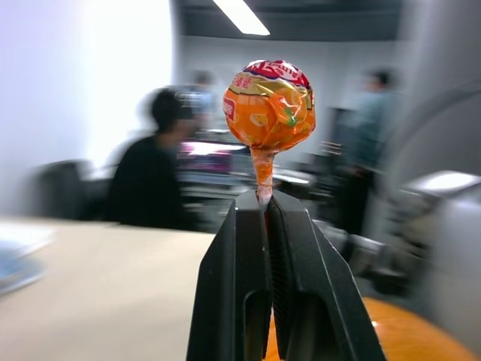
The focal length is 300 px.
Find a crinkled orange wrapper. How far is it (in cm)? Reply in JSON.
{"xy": [268, 104], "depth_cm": 9.1}
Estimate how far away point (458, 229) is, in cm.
27.7
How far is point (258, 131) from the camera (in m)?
0.094
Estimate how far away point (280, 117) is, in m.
0.091
